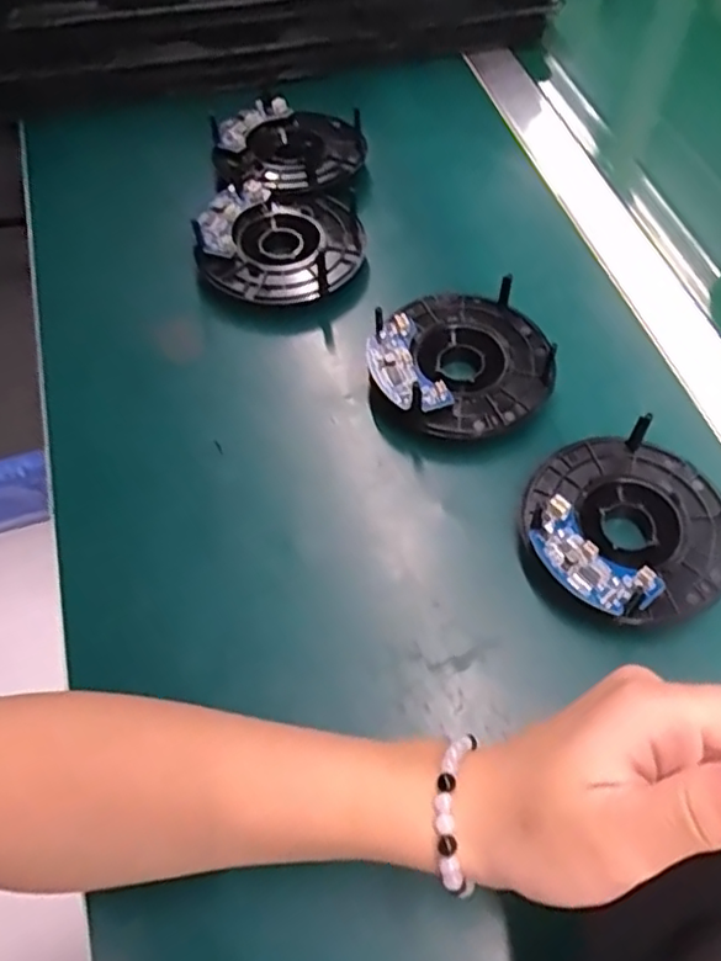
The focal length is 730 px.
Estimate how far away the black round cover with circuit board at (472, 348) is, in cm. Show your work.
Edge pixels: (365, 354), (556, 354)
Real size ≈ 10.7 cm
Size in pixels = 556 − 365 = 191 px
Depth = focal length × real size ÷ size in pixels = 730 × 10.7 ÷ 191 = 40.9 cm
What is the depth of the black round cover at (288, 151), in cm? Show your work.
Edge pixels: (212, 149), (367, 143)
Real size ≈ 10.5 cm
Size in pixels = √((367 − 212)² + (149 − 143)²) = 155 px
Depth = focal length × real size ÷ size in pixels = 730 × 10.5 ÷ 155 = 49.5 cm
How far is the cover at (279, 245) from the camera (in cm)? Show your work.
Edge pixels: (195, 244), (366, 244)
Real size ≈ 10.6 cm
Size in pixels = 366 − 195 = 171 px
Depth = focal length × real size ÷ size in pixels = 730 × 10.6 ÷ 171 = 45.3 cm
